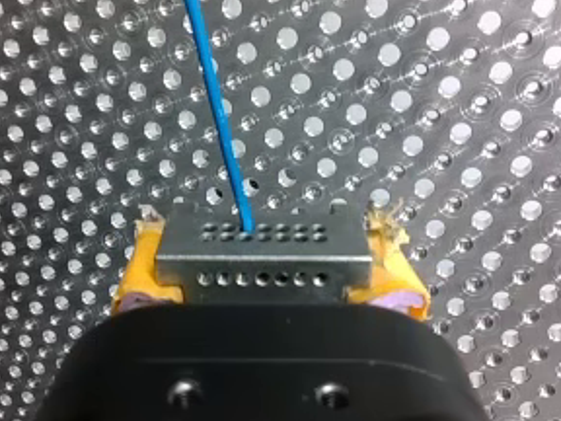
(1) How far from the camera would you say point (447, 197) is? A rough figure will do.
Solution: 27 centimeters
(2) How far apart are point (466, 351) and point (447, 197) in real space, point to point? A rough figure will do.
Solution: 8 centimeters
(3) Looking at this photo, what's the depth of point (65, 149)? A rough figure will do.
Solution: 31 centimeters
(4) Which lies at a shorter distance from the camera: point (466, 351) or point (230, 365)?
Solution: point (230, 365)
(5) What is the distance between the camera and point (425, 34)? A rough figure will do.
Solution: 24 centimeters
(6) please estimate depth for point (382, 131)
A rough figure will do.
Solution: 26 centimeters
